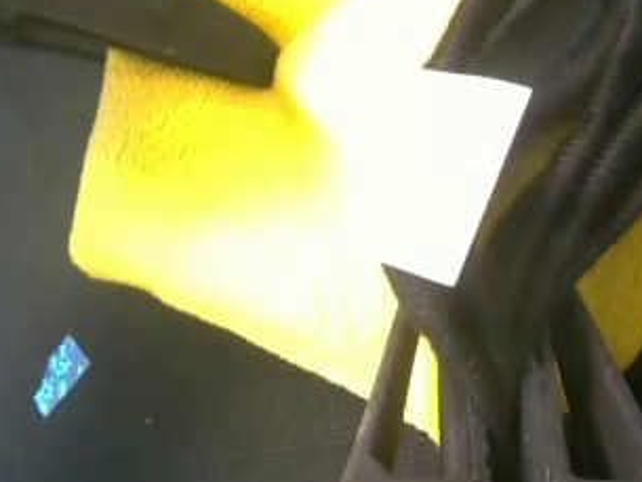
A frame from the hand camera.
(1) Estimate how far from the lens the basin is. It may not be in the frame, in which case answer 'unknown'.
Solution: unknown
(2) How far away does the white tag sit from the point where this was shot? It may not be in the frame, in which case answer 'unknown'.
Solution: around 0.097 m
